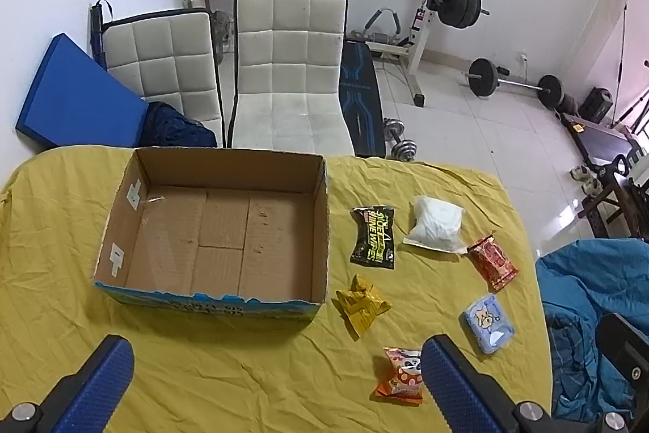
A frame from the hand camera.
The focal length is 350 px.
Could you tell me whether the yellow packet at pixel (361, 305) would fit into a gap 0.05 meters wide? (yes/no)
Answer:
No.
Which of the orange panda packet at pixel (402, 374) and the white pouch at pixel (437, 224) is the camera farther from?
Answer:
The white pouch, by depth.
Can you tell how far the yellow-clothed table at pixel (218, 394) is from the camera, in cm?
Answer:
That's 46.3 centimeters.
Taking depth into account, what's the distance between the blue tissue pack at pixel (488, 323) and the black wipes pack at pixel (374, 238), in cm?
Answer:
Just about 25.6 centimeters.
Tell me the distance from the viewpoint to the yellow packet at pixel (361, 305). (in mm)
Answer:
Looks like 513 millimeters.
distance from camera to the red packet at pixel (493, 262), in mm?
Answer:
The red packet at pixel (493, 262) sits about 558 millimeters away.
